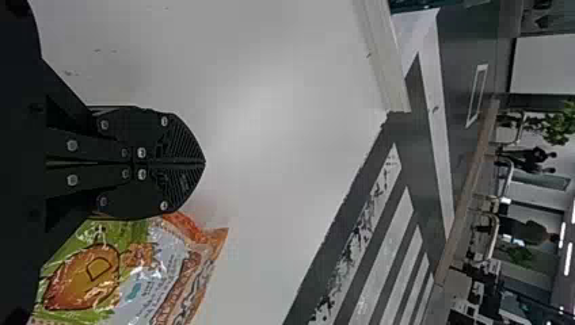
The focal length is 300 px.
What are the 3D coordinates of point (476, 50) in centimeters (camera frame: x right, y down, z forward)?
(306.4, -184.0, 485.0)

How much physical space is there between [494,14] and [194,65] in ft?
23.141

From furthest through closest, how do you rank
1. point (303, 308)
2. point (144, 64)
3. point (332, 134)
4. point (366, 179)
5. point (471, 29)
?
1. point (471, 29)
2. point (366, 179)
3. point (303, 308)
4. point (332, 134)
5. point (144, 64)

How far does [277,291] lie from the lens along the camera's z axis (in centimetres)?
39.9

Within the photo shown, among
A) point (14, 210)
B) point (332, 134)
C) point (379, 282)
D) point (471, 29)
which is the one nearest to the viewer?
point (14, 210)

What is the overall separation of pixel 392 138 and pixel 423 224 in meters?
2.054

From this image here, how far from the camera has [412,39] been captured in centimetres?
62.6

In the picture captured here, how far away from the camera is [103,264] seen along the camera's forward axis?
6.36 inches

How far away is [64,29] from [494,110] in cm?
873.4

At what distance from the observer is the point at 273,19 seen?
0.313m

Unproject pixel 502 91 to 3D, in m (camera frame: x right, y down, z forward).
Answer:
(6.304, -2.100, 8.753)

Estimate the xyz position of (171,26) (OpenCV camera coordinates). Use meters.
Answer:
(-0.096, -0.107, 0.233)

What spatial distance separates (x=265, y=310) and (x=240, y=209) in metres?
0.160

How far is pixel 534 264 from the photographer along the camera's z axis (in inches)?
468.75

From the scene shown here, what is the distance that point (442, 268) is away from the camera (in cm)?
556.0

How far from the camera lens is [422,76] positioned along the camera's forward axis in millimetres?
2958

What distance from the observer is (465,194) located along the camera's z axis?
20.184 ft

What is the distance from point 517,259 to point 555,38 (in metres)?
8.785

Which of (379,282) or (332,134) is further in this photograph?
(379,282)

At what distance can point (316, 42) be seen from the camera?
377mm

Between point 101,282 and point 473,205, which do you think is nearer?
point 101,282

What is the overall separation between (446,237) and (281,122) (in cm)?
635.7

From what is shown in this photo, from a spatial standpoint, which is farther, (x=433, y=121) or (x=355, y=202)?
(x=433, y=121)
